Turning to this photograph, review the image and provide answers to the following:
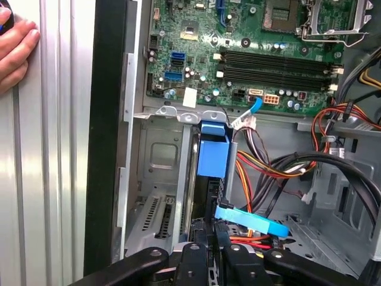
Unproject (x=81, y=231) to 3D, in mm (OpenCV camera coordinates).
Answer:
(-163, 127, 350)

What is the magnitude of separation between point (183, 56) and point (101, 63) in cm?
16.8

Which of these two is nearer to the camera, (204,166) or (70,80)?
(204,166)

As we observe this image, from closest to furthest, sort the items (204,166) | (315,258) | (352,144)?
1. (204,166)
2. (315,258)
3. (352,144)

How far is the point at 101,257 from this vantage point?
16.7 centimetres

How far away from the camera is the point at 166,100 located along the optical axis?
0.31 meters

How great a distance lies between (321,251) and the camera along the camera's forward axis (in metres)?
0.25

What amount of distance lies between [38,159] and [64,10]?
0.682 ft

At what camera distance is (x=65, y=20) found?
1.022ft

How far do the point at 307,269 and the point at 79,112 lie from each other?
0.32 meters

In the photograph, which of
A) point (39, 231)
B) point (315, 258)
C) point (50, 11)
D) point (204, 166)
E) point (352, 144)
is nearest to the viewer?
point (204, 166)

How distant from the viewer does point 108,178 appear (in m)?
0.16

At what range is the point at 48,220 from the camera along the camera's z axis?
348mm

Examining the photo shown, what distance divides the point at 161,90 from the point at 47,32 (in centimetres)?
17.7

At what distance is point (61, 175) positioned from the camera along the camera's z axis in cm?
33.9

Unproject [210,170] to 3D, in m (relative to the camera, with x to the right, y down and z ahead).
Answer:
(0.015, 0.018, 0.176)

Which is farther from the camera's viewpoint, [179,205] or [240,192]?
[240,192]

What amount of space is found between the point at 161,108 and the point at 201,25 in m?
0.18

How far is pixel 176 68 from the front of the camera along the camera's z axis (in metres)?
0.30

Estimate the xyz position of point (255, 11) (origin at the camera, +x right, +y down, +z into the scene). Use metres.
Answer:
(0.082, -0.170, 0.294)

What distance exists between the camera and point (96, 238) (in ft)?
0.54

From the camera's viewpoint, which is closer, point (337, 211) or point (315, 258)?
point (315, 258)

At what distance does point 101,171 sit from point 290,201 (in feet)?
0.94
